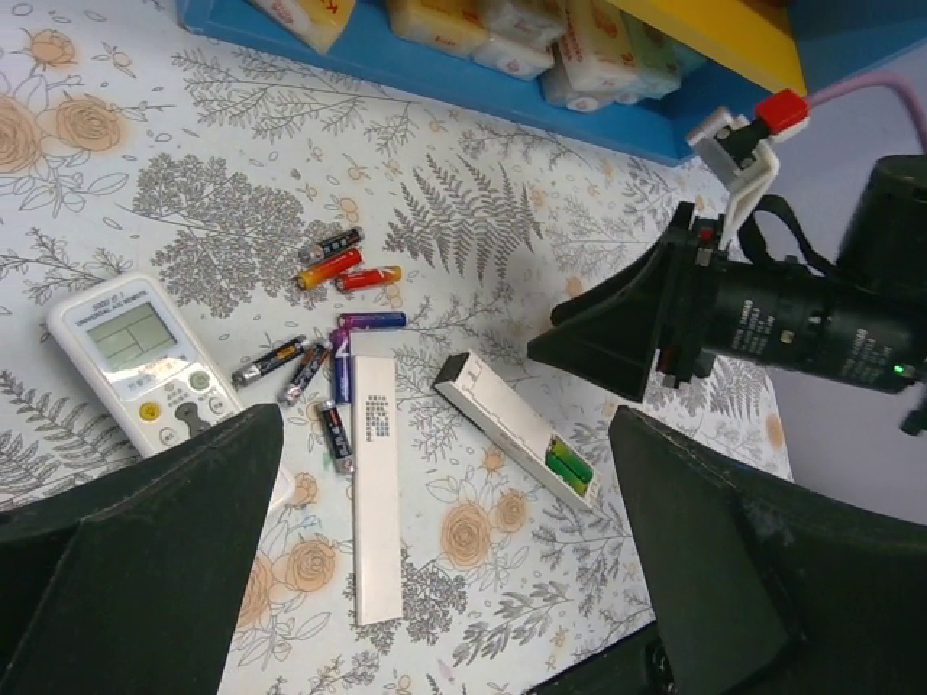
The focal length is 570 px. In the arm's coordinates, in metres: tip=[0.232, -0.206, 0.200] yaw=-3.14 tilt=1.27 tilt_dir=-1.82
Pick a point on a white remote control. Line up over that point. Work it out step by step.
White remote control: at (120, 329)
Spot straight below the gripper: (222, 471)
Error right in the image ≈ -0.059 m
Error up in the image ≈ 0.055 m
Image right, in the arm's axes = (cos(yaw), sin(yaw)) = (cos(-3.14), sin(-3.14)) = (-1.000, -0.002)
Image up, in the arm's axes = (-sin(yaw), cos(yaw)) = (0.002, -1.000)
Move = error right × image right + error up × image up = -0.059 × (-1.000, -0.002) + 0.055 × (0.002, -1.000) = (0.059, -0.055) m
Target = tip + move = (0.232, -0.206) + (0.059, -0.055) = (0.291, -0.261) m
Distance to move = √(0.059² + (-0.055)²) = 0.081 m
Lined up already (within 0.02 m)? 0.081 ≥ 0.02, so no
